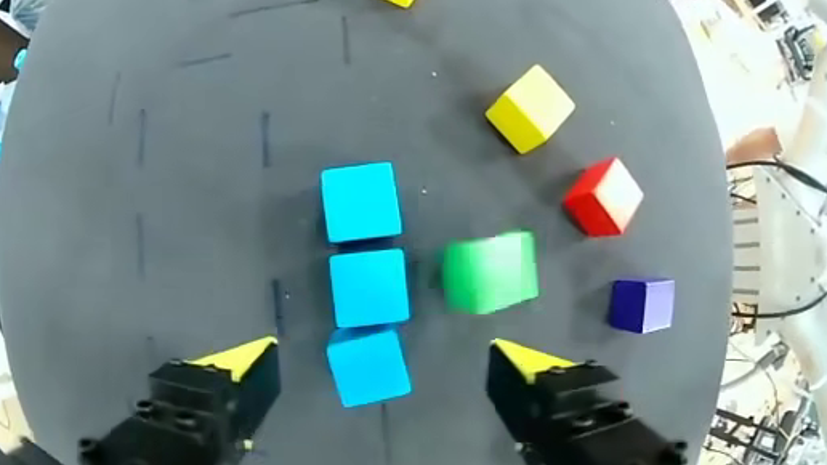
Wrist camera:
> What's the camera depth reading for the green cube @ (489, 274)? Give it in cm.
13.2
> How wide is the blue cube @ (358, 194) where the fingers would close on it? Give it in cm.
2.9
> How far away does the blue cube @ (358, 194) sit from the point where this was shot? Give it in cm.
13.6
> Based on this photo, what's the distance between the green cube @ (489, 274) and the blue cube @ (358, 194)? Give it in cm.
6.3
